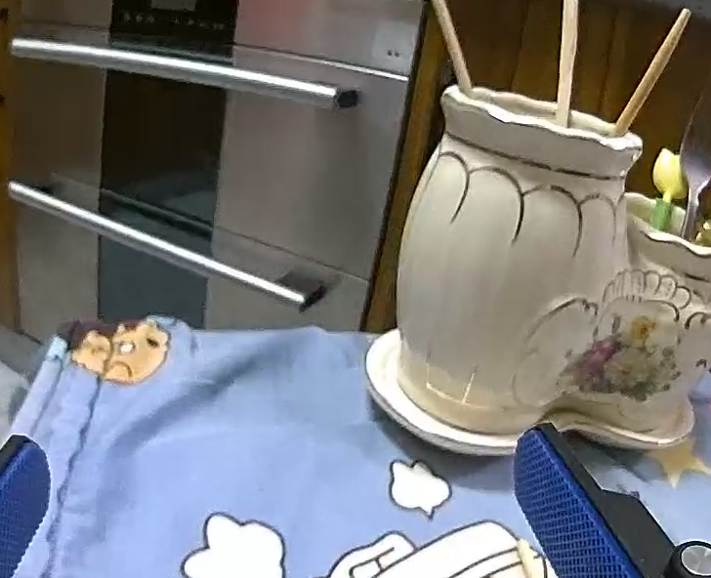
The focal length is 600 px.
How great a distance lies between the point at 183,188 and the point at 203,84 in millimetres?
128

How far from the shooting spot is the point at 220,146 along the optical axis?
2.084 ft

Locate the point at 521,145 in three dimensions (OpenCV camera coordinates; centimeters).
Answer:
(5.9, -5.0, 20.3)

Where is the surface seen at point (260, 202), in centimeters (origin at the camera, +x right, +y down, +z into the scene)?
(-10.2, -9.3, 64.0)

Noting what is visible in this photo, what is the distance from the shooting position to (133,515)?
19.0cm

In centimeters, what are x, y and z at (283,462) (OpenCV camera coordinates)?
(-2.8, 7.0, 23.5)

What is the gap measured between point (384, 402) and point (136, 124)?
55.5 cm

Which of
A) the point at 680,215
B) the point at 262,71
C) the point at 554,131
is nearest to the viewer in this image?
the point at 554,131

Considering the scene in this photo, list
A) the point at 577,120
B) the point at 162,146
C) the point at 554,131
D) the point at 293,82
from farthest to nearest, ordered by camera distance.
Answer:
the point at 162,146 > the point at 293,82 > the point at 577,120 > the point at 554,131

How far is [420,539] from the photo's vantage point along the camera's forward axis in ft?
0.712

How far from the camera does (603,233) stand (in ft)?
0.700

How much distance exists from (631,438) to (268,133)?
0.473 meters

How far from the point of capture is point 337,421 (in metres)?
0.267

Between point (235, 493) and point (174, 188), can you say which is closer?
point (235, 493)

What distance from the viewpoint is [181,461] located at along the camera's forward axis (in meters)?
0.219

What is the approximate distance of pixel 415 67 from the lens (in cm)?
52.7

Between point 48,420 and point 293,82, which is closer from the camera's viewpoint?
point 48,420

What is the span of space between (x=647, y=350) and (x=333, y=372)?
0.498 feet

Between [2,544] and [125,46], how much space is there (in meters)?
0.685

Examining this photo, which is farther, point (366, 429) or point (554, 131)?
point (366, 429)

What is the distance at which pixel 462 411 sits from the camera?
0.250 m

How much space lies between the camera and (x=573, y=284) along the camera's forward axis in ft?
0.705

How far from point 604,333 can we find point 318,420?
130 mm
